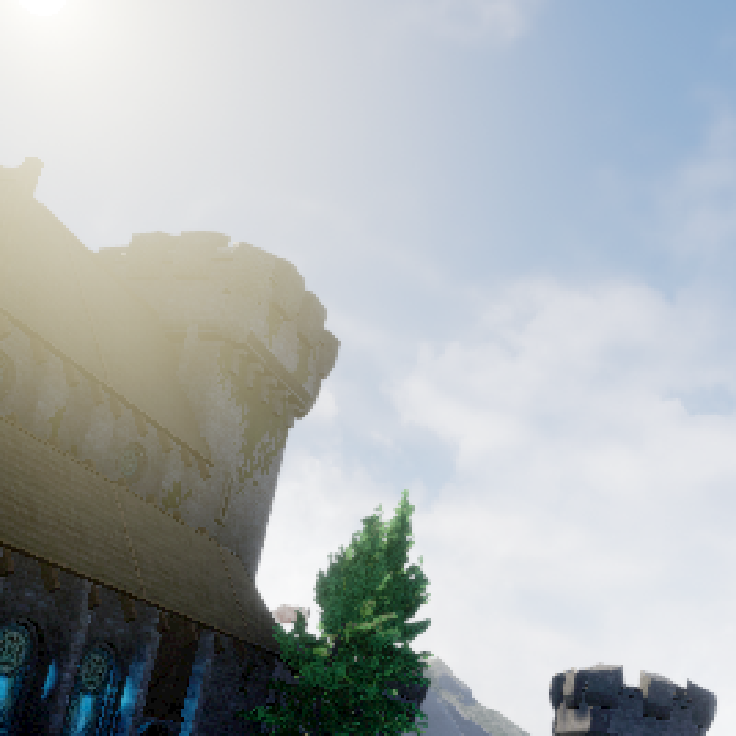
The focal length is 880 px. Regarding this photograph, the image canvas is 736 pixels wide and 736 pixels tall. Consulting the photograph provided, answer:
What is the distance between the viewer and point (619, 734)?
1600 inches

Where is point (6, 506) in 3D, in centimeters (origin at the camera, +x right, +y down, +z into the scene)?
(-784, 311, 1904)

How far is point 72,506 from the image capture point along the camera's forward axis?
2169cm

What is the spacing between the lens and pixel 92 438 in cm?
2577

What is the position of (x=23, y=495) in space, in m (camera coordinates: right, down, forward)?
(-7.79, 2.99, 19.88)

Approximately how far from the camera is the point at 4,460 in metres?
20.0

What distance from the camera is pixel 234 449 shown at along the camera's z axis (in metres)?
33.4

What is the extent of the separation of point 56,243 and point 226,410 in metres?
8.14

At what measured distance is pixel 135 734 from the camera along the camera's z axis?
21913 mm

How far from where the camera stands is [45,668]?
19.7 m

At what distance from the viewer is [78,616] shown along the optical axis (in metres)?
20.2

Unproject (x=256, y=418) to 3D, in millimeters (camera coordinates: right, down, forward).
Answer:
(-4363, 2221, 34928)

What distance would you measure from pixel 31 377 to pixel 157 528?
5425mm

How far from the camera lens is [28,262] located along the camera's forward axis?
25.7 m
